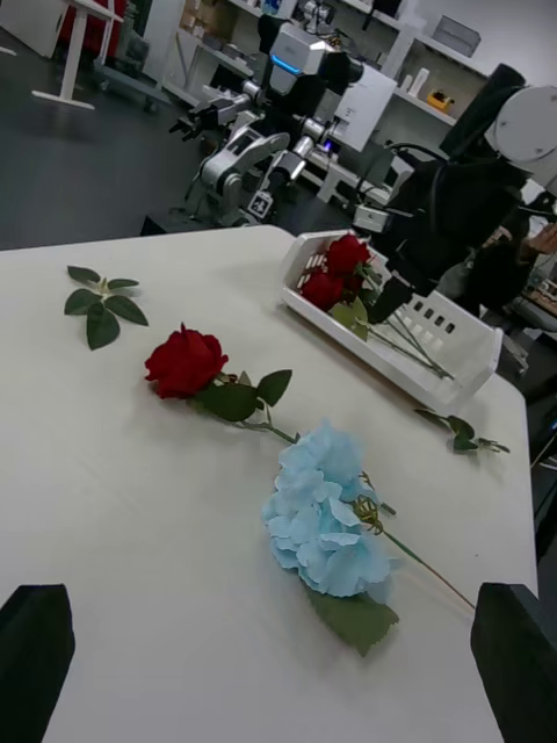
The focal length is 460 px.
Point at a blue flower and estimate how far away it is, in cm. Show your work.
Pixel: (325, 511)
Edges: (301, 437), (342, 598)
Span in pixels = √((342 − 301)² + (598 − 437)²) = 166 px
True span ≈ 14.0 cm
Distance from the camera = focal length × true span / span in pixels = 460 × 14.0 / 166 = 38.8 cm
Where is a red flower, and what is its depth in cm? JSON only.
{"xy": [186, 359], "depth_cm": 44.0}
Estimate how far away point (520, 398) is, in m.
0.983
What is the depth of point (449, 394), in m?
0.734
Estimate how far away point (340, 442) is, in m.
0.386
